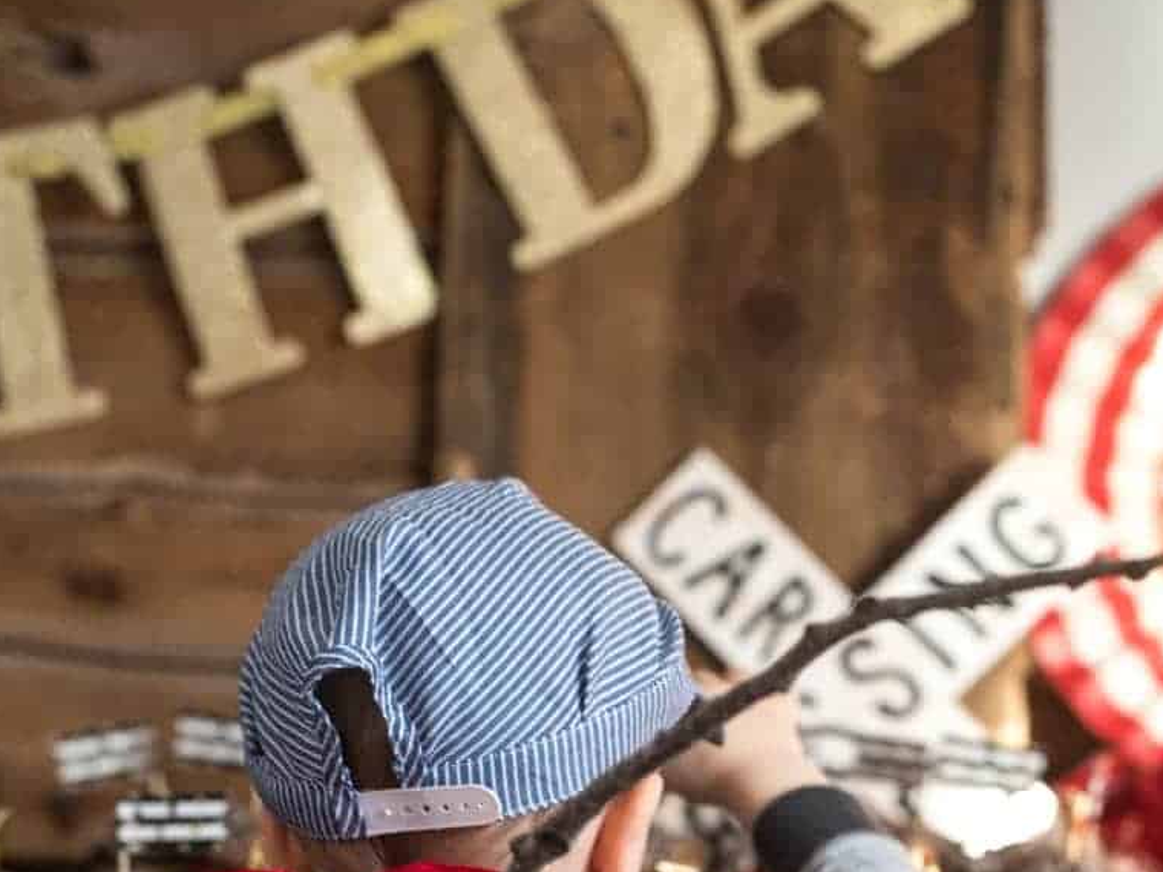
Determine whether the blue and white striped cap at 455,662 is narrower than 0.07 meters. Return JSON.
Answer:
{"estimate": false}
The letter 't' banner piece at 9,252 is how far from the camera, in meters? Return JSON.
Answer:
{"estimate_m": 1.81}
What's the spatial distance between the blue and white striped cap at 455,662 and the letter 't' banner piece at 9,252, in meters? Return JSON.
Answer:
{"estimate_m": 0.84}
